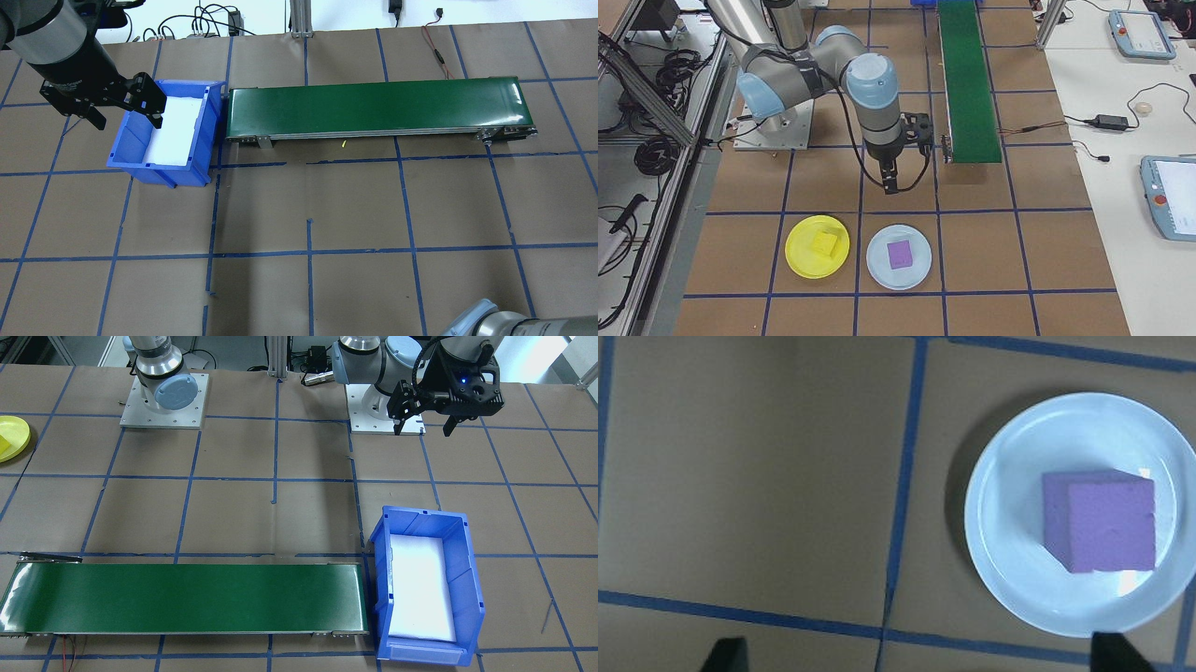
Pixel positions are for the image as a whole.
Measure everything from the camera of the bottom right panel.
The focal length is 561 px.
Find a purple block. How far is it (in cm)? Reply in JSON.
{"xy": [1099, 520], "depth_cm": 38.3}
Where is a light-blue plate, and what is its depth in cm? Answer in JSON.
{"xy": [1004, 458], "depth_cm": 44.2}
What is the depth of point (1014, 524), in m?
0.446
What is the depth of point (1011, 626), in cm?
45.9
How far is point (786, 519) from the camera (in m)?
0.456
